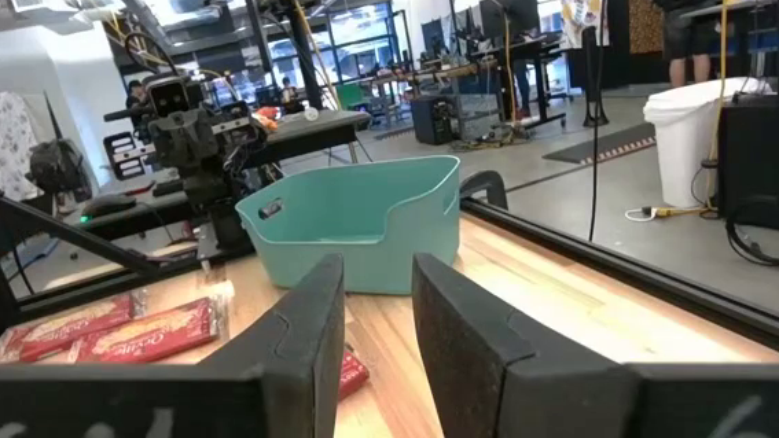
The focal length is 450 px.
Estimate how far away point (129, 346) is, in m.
0.498
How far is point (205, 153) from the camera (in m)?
0.546
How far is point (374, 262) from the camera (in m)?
0.493
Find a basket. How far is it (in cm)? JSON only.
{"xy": [373, 212], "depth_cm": 67.2}
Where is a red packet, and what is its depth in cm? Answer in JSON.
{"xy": [55, 334], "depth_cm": 57.4}
